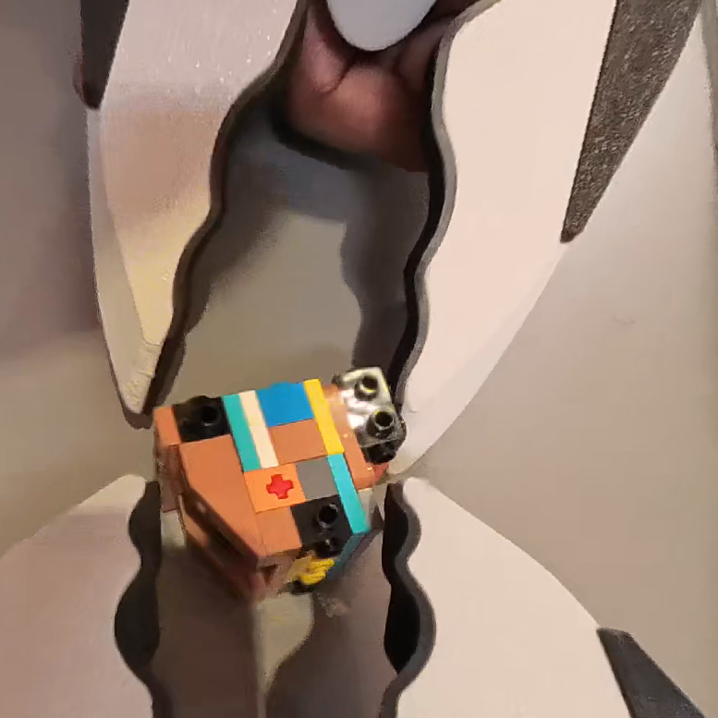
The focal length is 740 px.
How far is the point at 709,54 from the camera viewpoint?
0.295 metres

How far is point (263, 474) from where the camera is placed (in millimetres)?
132

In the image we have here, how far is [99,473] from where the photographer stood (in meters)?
0.159

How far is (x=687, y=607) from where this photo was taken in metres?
0.177

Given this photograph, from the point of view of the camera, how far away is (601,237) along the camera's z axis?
0.779 feet

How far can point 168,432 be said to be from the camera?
0.132 m

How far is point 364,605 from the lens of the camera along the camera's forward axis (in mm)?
157

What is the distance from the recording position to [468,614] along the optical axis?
9.2cm

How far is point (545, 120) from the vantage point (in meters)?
0.147
